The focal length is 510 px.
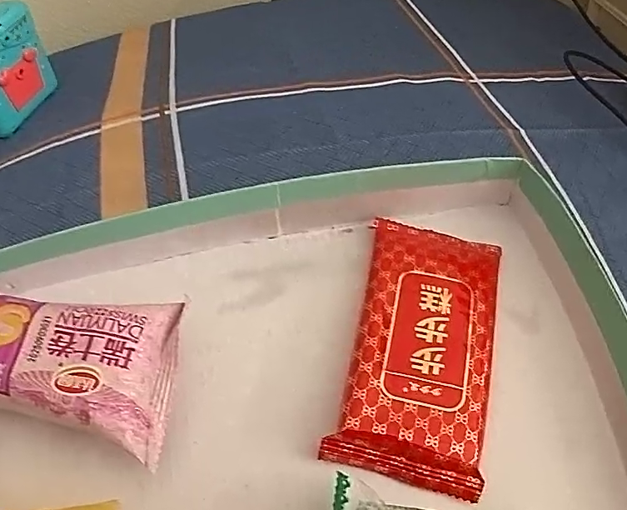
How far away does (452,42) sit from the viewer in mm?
362

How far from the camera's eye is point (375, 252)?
0.732ft

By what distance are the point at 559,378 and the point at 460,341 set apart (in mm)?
48

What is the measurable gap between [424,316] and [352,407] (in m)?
0.050

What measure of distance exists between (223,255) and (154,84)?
0.546 feet

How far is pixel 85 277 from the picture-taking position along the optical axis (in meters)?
0.228

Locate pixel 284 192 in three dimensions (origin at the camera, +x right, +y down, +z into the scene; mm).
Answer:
(-12, -28, 226)

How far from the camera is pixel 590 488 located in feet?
0.535

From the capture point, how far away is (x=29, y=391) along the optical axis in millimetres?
157

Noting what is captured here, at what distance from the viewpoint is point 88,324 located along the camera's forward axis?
0.173 m

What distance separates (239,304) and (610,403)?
0.164 m

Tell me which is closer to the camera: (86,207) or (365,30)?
(86,207)

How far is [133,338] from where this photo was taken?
0.173 metres

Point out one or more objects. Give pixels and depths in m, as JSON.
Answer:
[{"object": "green-rimmed white tray", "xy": [576, 267], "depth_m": 0.206}, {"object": "red pack", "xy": [423, 355], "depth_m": 0.187}, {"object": "pink pack", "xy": [73, 372], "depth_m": 0.162}]

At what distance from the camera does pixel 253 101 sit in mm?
306

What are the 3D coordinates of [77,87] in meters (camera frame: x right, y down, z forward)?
(-0.171, -0.136, 0.347)

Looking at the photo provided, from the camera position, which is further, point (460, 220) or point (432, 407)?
point (460, 220)

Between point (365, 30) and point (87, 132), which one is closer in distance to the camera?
point (87, 132)
